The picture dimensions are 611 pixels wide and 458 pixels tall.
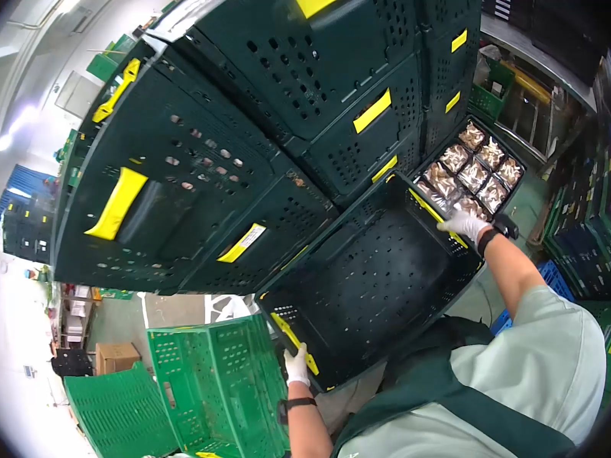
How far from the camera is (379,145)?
1.886 feet

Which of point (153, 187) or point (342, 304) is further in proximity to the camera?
point (342, 304)

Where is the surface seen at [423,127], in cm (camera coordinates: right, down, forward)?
(39.8, -33.5, 66.0)

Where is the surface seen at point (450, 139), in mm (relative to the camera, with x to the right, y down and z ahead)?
(666, -403, 865)

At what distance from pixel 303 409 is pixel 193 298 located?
1674 millimetres

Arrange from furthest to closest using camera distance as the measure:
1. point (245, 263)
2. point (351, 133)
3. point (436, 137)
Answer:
point (436, 137) > point (245, 263) > point (351, 133)

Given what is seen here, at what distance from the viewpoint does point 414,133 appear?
0.649 m

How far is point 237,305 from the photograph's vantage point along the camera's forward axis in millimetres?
1558

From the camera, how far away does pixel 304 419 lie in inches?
15.40

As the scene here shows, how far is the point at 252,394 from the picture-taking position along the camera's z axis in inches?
24.62

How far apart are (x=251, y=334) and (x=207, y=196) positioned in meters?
0.579

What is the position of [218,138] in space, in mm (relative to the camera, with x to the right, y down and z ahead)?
(-111, -115, 270)

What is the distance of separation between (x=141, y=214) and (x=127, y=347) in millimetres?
3171

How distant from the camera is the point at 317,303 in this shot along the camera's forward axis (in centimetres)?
92.6

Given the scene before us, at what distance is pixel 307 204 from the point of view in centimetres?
53.5

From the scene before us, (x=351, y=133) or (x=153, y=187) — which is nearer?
(x=153, y=187)

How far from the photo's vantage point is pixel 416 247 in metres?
0.840

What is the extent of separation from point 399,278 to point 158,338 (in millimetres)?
991

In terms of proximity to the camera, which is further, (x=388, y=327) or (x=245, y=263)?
(x=388, y=327)

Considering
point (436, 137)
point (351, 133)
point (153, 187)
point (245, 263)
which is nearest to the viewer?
point (153, 187)

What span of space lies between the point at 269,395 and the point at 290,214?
0.665 m

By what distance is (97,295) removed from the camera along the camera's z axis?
2568mm

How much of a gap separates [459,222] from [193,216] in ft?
1.849
